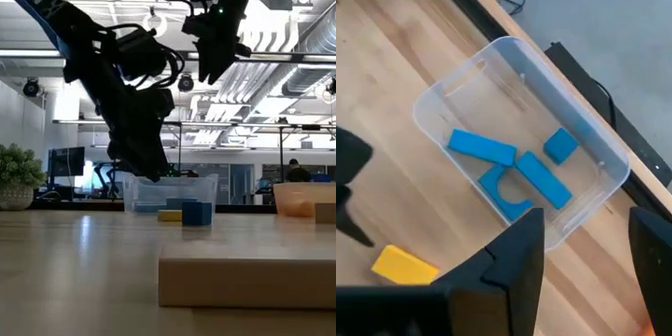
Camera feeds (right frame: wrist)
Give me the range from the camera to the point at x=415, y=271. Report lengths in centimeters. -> 36 centimeters
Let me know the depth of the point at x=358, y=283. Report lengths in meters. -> 0.39 meters
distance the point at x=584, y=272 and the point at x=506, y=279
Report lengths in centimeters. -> 33 centimeters
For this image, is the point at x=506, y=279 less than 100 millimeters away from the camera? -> Yep
